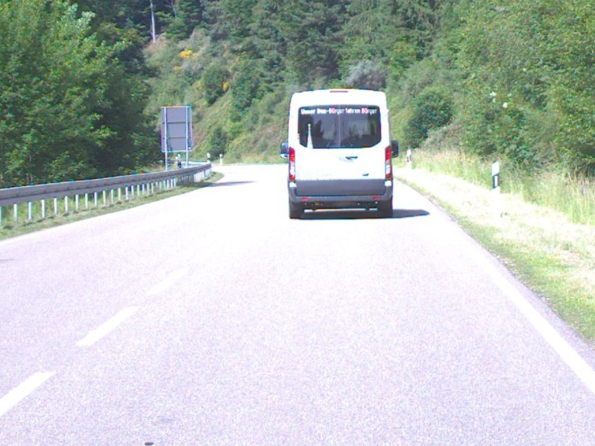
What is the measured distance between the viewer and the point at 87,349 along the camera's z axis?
17.4 metres

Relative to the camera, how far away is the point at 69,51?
70.4m

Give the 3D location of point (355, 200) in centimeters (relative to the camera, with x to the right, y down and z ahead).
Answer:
(108, -41, 4386)

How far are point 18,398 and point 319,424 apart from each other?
2.29 metres

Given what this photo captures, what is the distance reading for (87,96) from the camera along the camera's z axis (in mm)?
76342

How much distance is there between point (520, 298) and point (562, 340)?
421 centimetres

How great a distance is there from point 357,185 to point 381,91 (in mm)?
1846

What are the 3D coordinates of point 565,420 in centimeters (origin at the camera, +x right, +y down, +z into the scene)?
(146, 107, 1288)

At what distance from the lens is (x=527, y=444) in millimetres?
11974

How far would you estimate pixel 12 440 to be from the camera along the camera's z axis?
12.2m

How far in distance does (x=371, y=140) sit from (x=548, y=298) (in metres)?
21.5

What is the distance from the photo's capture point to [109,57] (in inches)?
3012

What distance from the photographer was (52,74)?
7076 cm

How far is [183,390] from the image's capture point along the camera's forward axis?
14622mm

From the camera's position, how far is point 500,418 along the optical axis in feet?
42.9

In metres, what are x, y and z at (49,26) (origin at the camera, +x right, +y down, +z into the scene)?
(-7.29, -5.73, 69.47)

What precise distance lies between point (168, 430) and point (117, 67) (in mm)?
64232
